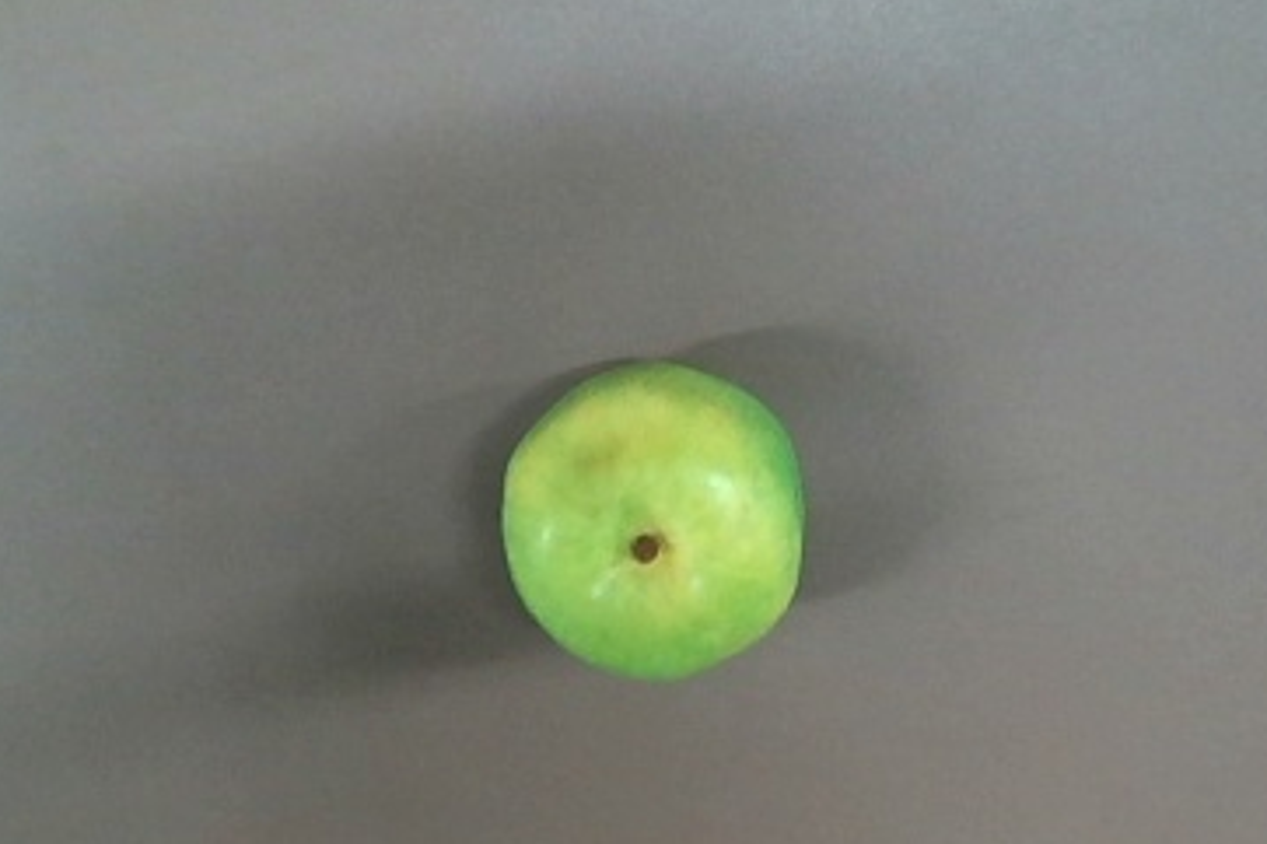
Question: I'm curious how wide the apple at column 652, row 516 is.
Answer: ~7.6 cm

Question: Camera distance of the apple at column 652, row 516?
Answer: ~33.4 cm

